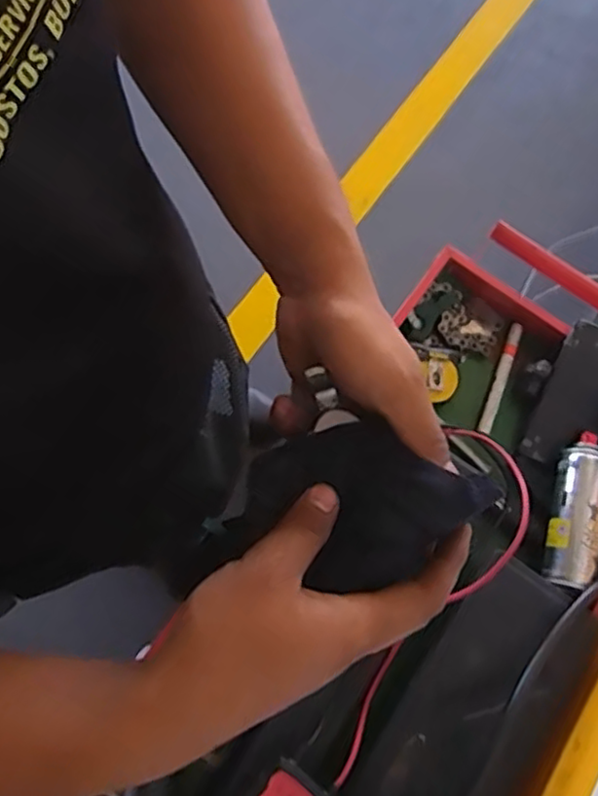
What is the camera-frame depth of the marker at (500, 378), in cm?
77.5
